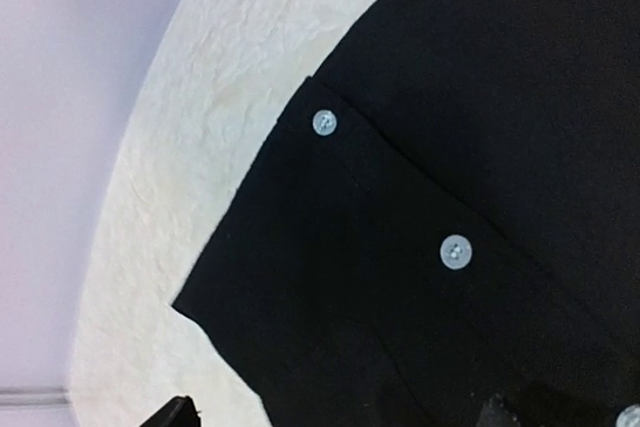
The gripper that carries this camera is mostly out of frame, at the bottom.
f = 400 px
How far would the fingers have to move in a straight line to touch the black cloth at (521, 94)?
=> 12.9 cm
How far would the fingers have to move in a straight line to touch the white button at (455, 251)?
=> 7.5 cm
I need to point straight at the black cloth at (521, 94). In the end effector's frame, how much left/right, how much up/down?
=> 6.9 cm right, 7.2 cm up
